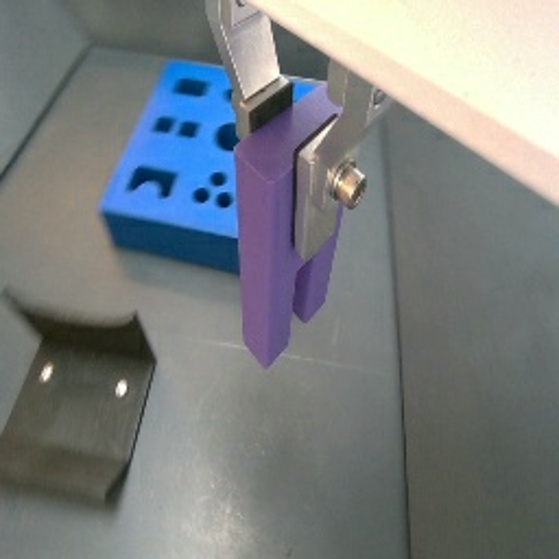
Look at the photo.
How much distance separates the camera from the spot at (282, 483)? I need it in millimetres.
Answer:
About 303 mm from the camera.
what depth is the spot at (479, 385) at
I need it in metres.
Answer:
Somewhere near 0.283 m.
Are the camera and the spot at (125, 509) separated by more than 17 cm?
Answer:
Yes.
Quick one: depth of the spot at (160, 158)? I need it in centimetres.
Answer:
I'd say 40.4 cm.
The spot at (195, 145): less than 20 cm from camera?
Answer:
No.
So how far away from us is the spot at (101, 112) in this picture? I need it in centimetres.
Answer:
The spot at (101, 112) sits about 51.5 cm away.
